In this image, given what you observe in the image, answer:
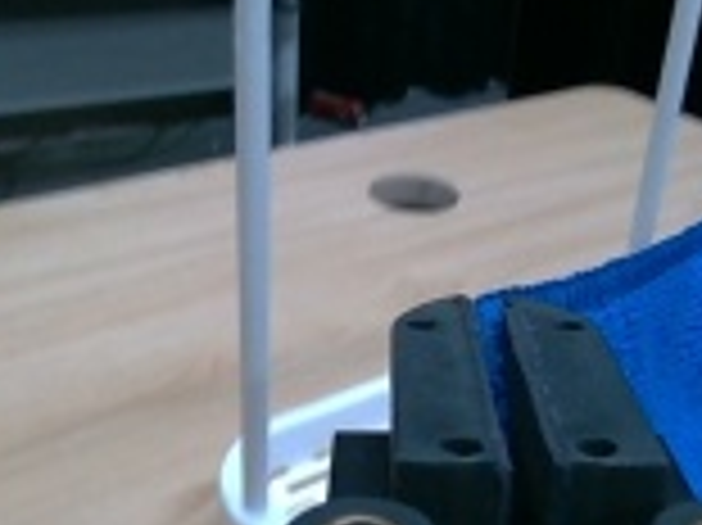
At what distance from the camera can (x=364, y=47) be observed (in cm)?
244.8

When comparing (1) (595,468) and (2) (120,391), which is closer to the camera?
(1) (595,468)

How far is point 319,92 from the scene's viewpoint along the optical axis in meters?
2.424

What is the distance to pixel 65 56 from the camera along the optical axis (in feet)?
5.483

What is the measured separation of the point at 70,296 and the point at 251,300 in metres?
0.199

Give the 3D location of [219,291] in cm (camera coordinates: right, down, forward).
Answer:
(-5.7, 1.3, 43.3)

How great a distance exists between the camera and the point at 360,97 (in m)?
2.502

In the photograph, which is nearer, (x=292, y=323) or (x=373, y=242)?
(x=292, y=323)

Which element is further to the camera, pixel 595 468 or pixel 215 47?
pixel 215 47

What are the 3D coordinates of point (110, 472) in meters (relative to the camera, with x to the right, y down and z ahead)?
(-0.079, 0.070, 0.324)

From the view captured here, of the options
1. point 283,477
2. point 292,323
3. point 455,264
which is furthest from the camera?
point 455,264

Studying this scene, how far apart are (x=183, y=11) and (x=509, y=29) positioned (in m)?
1.191

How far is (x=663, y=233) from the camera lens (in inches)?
20.20

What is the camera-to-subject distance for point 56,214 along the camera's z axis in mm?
487

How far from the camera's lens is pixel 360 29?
242.3 cm

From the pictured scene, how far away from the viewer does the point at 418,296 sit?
43.8 cm

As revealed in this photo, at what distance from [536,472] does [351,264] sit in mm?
382

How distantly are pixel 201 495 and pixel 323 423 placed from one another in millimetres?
46

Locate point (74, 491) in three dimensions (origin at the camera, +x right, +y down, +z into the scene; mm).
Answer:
(-89, 74, 316)

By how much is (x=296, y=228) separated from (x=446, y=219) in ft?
0.260

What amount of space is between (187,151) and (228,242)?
1.722 metres

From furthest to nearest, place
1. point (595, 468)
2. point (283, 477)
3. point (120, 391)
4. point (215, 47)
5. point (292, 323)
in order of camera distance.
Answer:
point (215, 47), point (292, 323), point (120, 391), point (283, 477), point (595, 468)

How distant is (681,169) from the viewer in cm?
59.1
